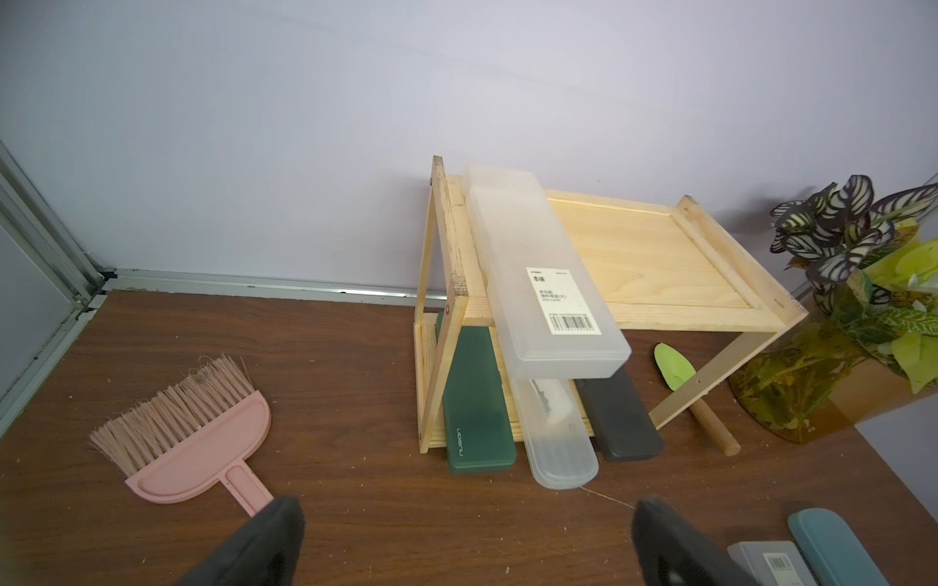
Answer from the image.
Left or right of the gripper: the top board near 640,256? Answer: Right
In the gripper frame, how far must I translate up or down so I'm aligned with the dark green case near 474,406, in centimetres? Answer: Down 16.2 centimeters
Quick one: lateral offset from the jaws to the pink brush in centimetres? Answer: Left 27.0 centimeters
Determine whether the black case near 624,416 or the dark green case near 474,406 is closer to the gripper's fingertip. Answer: The dark green case
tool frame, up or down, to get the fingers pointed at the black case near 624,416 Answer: Down
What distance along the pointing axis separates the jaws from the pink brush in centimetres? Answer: 17.2 centimeters
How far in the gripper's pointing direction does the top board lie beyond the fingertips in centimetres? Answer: 24.1 centimeters
